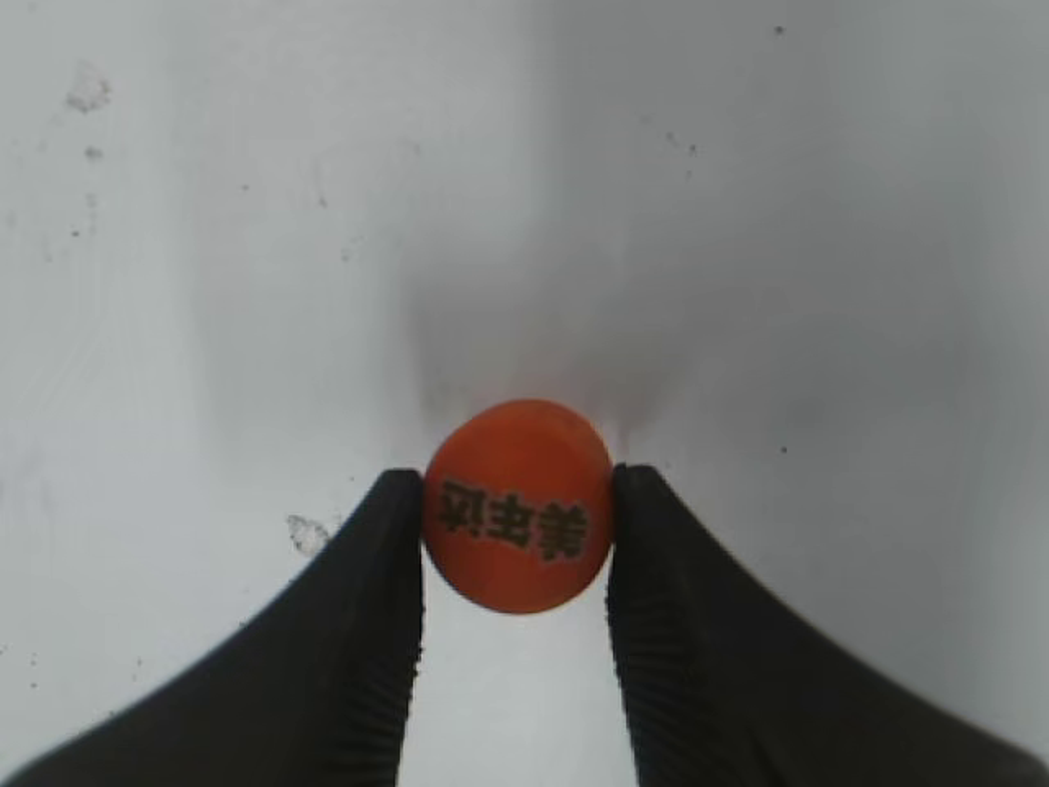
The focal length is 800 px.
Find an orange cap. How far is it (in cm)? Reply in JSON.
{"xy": [520, 504], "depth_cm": 11.1}
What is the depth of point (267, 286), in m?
0.134
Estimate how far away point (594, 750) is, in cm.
14.9
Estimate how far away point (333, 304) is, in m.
0.134
